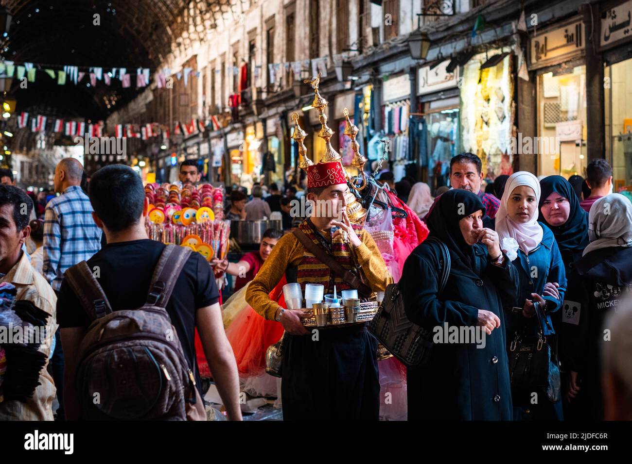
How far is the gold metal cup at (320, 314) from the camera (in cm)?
390.0
